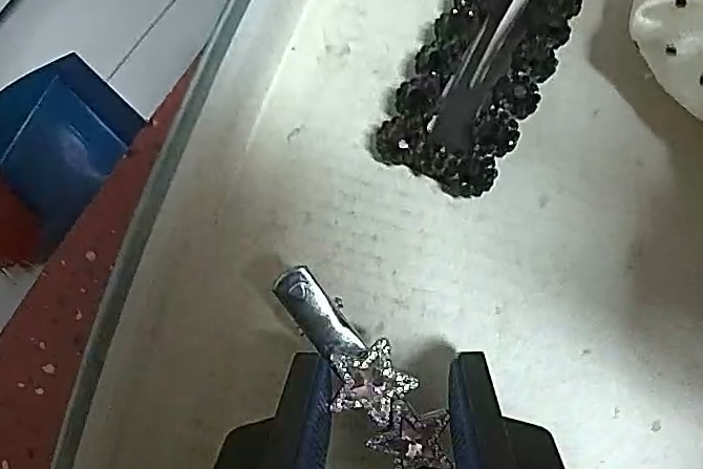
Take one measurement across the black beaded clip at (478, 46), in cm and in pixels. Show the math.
Real size: about 2.9 cm
Opposite edges: (434, 22), (541, 82)
Size in the image = sqrt((541 - 434)^2 + (82 - 22)^2) = 123 px
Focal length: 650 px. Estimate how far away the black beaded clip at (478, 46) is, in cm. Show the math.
Depth = focal length * real size / size in the image = 650 * 2.9 / 123 = 15.3 cm
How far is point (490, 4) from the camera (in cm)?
15.3
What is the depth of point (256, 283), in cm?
14.1
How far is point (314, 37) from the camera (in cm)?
15.8
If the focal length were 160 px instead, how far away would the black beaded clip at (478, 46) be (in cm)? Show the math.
Depth = focal length * real size / size in the image = 160 * 2.9 / 123 = 3.8 cm
